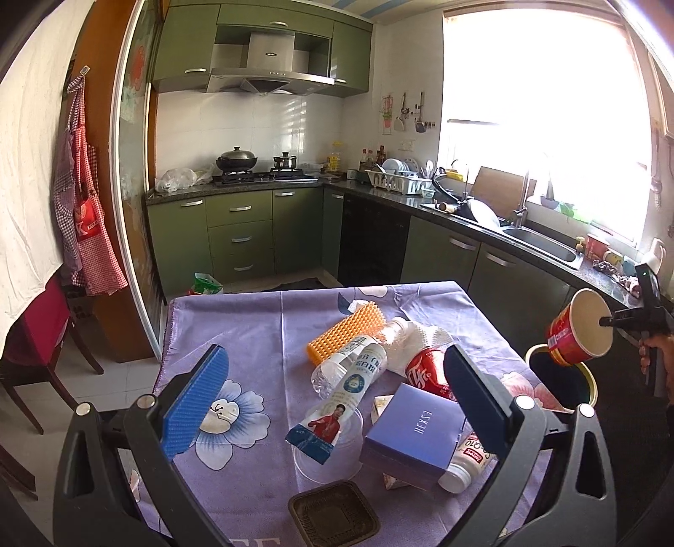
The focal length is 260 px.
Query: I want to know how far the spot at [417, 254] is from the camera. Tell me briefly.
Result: The camera is 4.1ft from the spot at [417, 254].
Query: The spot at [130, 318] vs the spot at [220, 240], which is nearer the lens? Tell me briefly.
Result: The spot at [130, 318] is closer to the camera.
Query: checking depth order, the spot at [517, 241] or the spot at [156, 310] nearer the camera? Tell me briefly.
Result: It looks like the spot at [517, 241] is nearer.
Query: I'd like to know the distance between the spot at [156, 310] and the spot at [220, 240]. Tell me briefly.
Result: I get 2.2ft.
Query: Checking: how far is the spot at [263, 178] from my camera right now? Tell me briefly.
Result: It's 6.0ft away.
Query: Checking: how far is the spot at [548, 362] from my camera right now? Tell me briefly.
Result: Roughly 1.6ft from the viewpoint.
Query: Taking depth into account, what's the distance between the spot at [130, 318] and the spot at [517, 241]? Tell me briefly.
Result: Roughly 5.9ft.
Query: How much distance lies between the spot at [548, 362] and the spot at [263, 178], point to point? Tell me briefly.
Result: Somewhere around 6.5ft.
